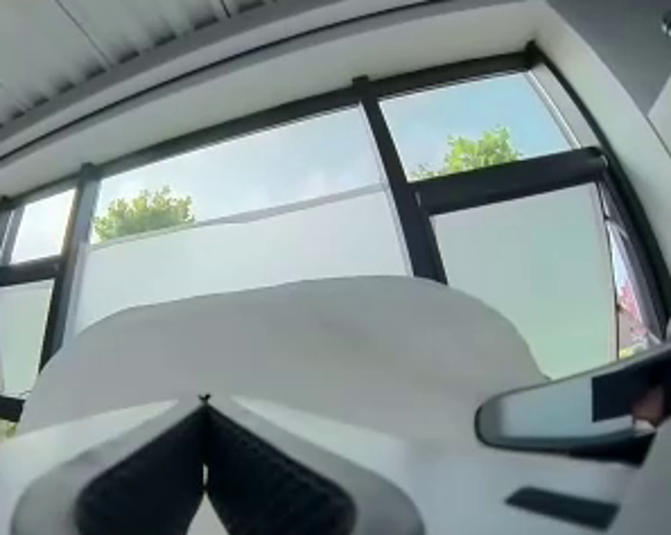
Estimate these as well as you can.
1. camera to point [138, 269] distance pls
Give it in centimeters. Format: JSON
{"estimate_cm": 142.9}
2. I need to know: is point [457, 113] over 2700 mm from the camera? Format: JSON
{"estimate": false}
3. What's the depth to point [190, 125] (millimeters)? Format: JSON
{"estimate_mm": 1573}
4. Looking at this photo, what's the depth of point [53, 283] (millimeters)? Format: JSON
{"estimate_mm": 1479}
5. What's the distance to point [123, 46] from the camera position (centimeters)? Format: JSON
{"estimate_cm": 126.3}
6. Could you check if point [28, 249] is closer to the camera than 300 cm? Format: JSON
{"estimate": true}
